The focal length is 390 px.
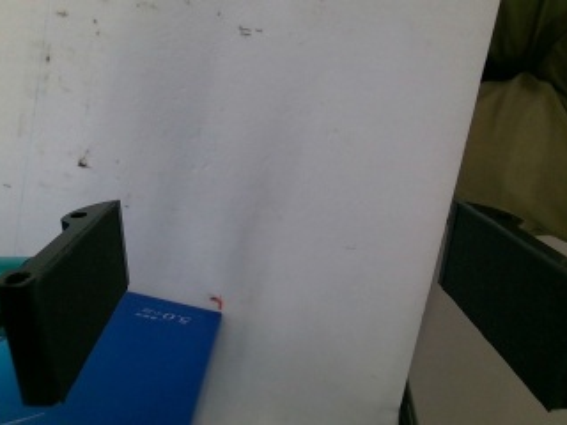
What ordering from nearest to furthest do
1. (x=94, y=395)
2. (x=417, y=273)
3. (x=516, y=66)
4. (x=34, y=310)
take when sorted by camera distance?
(x=34, y=310)
(x=94, y=395)
(x=417, y=273)
(x=516, y=66)

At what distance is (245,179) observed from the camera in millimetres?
267

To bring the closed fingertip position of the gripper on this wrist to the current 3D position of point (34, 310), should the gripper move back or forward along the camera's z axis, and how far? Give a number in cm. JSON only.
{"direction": "back", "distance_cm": 5.3}

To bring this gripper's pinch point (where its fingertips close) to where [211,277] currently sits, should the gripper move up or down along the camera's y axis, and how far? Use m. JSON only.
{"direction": "down", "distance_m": 0.039}

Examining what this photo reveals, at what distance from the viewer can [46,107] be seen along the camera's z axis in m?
0.255

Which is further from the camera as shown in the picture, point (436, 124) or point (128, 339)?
point (436, 124)

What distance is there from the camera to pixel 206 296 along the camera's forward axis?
10.75 inches

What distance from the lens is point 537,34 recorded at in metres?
0.430

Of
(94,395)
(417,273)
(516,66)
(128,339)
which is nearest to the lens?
(94,395)

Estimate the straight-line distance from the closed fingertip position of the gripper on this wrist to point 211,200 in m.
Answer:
0.162

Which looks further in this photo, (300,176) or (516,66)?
(516,66)

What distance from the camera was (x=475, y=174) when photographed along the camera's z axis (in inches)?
16.20

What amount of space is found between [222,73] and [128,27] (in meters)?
0.072

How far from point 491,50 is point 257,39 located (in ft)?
1.103

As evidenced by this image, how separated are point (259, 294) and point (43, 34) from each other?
23.6 cm

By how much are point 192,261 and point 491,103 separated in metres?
0.358

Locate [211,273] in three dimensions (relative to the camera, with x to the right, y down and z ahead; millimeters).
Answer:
(-52, 44, 272)

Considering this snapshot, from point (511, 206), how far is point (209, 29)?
34.2 centimetres

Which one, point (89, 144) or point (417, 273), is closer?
point (89, 144)

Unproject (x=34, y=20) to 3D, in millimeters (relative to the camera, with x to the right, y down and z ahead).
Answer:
(-172, -133, 250)

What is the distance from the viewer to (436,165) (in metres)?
0.273

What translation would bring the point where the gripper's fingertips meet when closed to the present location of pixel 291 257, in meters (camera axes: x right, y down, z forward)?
(0.005, 0.024, 0.160)

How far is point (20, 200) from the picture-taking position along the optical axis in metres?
0.260

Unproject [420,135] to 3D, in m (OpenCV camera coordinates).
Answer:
(0.093, -0.053, 0.270)

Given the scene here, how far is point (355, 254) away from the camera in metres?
0.276

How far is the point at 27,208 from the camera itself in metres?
0.261

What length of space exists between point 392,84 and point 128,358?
236 millimetres
